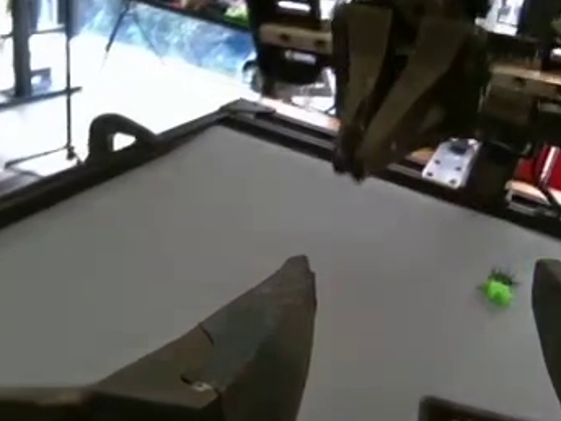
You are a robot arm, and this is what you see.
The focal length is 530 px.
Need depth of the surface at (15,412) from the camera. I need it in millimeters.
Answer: Roughly 39 mm from the viewpoint.
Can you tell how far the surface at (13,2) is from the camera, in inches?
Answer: Estimated at 98.6 in.
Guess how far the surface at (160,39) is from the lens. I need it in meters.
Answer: About 3.541 m.
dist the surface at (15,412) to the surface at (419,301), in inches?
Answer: About 17.4 in apart.
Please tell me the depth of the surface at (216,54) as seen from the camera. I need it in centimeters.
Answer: The depth is 342.5 cm.
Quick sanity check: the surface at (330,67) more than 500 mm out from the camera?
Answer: nope
